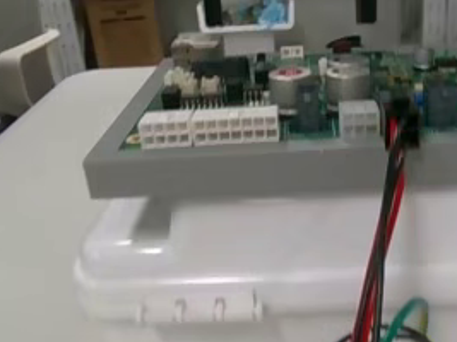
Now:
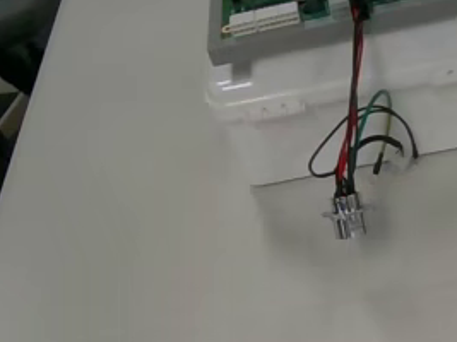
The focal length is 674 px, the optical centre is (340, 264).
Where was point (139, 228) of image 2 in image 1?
out of view
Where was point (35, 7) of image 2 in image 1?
out of view
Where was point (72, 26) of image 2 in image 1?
out of view
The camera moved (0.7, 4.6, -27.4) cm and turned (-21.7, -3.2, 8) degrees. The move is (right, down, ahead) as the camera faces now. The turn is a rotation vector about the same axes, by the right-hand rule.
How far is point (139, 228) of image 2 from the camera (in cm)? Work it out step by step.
Match in image 1: out of view, so can't triangulate
Depth by eye ≈ 61.1 cm
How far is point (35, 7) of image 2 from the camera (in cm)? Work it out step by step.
Match in image 1: out of view, so can't triangulate
Depth by eye ≈ 159.5 cm
